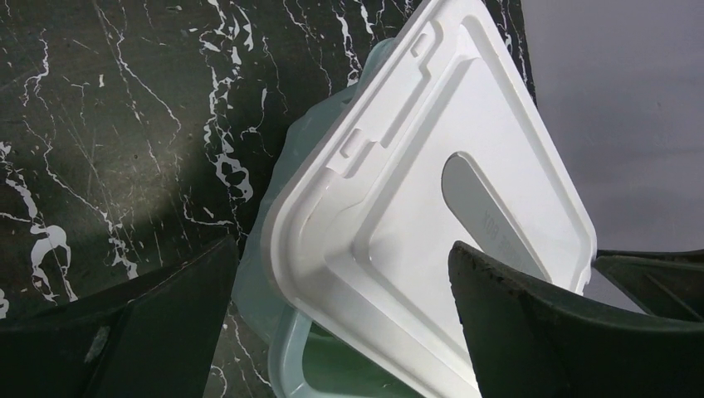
Prompt: Say the depth of the teal bin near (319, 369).
Response: 18.6 cm

Prompt: In which direction and by how much should the end effector translate sideways to align with the teal bin?
Response: 1.1 cm to the left

